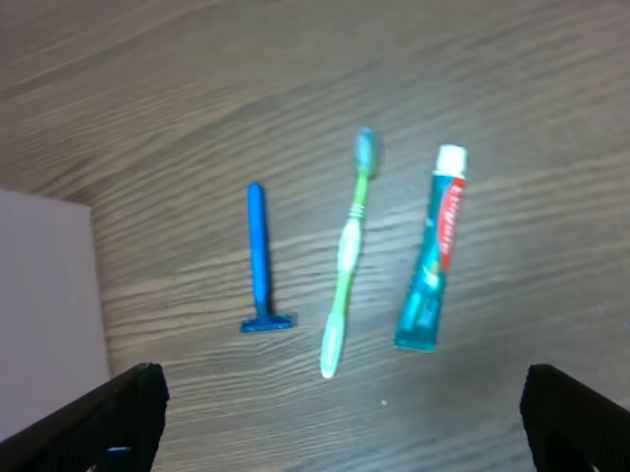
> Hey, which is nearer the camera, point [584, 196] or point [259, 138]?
point [584, 196]
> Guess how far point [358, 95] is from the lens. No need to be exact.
34 centimeters
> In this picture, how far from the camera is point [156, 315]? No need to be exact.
36 centimeters
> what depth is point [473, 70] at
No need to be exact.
32 centimeters
